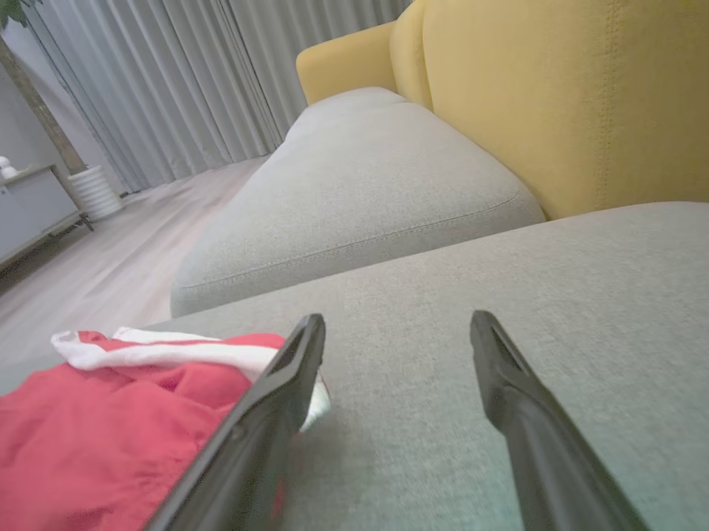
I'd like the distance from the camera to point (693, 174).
37.7cm
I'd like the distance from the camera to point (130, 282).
163.3cm
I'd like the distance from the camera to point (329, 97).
240.1cm
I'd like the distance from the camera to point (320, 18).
311.9cm
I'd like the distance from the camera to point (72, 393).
20.9cm
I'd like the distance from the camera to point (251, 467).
6.4cm
